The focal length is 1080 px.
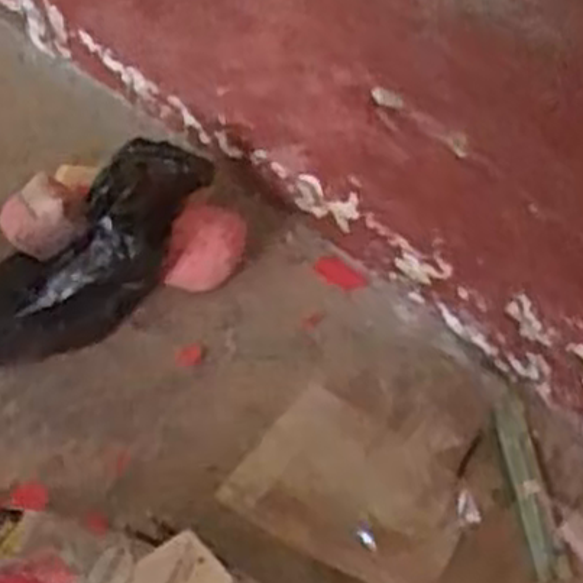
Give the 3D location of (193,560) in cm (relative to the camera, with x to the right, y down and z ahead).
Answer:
(-7.7, 20.9, 84.3)

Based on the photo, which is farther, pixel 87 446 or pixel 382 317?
pixel 382 317

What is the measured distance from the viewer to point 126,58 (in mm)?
1222

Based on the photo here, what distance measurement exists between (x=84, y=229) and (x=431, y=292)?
35.0 centimetres

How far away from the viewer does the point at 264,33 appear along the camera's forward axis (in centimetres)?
106.8

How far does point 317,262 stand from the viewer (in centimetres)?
112.1

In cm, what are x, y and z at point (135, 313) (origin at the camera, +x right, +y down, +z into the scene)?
(-14.9, 2.1, 102.2)

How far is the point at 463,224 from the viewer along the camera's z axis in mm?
988

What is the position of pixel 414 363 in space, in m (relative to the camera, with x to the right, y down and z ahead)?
(0.119, 0.070, 1.063)

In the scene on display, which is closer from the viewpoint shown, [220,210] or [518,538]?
[518,538]

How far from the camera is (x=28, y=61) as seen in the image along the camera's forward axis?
4.396ft

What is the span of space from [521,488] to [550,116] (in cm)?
32.5

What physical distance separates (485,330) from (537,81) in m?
0.277

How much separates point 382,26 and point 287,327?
1.017ft

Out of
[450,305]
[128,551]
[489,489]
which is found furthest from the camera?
[450,305]

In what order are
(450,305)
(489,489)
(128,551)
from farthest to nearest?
1. (450,305)
2. (489,489)
3. (128,551)

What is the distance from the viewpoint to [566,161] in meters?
0.845

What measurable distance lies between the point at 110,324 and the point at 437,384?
31.3 centimetres

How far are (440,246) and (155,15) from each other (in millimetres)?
408

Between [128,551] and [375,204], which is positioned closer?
[128,551]

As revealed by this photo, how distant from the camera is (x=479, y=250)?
3.256ft

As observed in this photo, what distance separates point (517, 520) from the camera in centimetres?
94.1

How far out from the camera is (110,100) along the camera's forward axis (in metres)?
1.282
